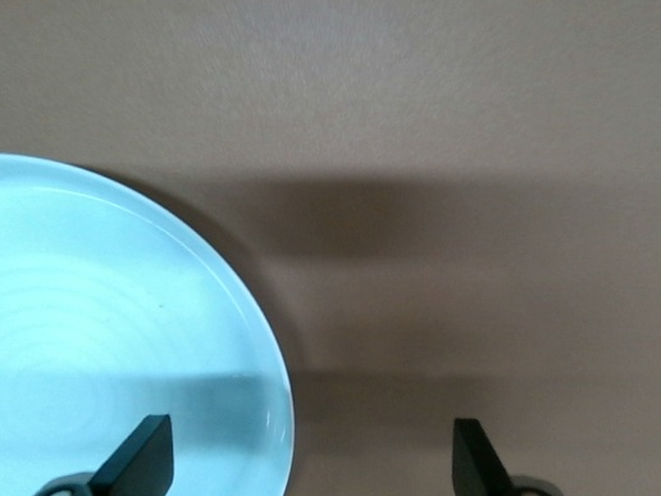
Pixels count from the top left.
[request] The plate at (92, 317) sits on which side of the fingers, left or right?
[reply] left
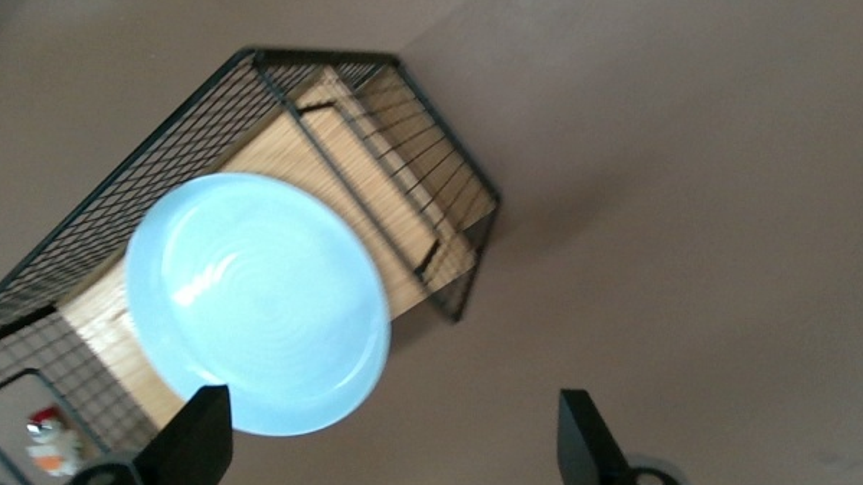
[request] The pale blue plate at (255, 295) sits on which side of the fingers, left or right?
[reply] left
